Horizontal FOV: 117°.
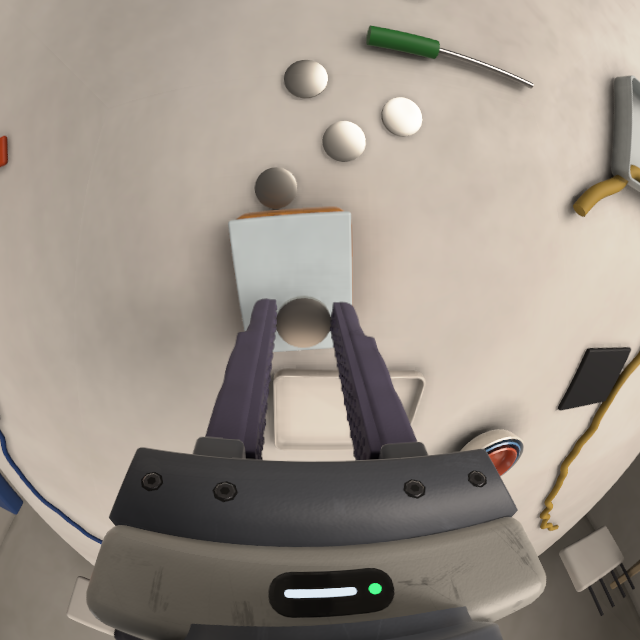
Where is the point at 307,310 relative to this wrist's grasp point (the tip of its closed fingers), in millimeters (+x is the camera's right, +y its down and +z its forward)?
(2, -2, -4)

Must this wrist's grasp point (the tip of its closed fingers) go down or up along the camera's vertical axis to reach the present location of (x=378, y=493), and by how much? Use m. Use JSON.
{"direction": "down", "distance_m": 0.036}

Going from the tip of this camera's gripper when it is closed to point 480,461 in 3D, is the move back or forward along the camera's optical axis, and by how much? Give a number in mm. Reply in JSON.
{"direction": "back", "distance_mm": 108}

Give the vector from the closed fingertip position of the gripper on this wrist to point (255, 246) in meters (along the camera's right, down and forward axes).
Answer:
(-0.032, -0.044, 0.024)

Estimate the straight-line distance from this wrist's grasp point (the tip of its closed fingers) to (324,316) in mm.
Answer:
11

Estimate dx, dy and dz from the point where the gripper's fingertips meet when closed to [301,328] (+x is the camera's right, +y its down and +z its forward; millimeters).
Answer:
(-1, 7, 0)

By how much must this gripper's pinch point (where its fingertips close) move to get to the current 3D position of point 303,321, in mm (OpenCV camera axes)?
(0, 4, -1)

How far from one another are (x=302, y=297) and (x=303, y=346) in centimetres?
2.9

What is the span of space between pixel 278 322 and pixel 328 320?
0.088 feet

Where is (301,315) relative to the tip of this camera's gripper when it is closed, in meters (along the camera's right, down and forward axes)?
(-0.001, 0.001, -0.003)

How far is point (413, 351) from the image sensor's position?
0.905 ft

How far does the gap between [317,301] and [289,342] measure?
29 mm

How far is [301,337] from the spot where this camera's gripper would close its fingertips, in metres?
0.013

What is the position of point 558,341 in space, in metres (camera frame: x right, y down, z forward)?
(0.274, 0.025, 0.288)

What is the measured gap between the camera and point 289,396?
0.941ft

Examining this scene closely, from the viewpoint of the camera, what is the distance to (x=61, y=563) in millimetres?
1134

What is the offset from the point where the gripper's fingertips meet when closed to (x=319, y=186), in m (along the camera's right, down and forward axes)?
(0.008, -0.092, 0.040)

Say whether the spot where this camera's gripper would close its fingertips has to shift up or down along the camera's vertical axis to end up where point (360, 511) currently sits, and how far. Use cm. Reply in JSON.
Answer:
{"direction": "down", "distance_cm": 3.8}

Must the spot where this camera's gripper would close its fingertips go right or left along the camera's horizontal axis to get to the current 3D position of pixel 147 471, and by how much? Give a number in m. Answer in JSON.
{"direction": "left", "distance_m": 0.026}

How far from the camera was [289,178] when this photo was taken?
201 millimetres
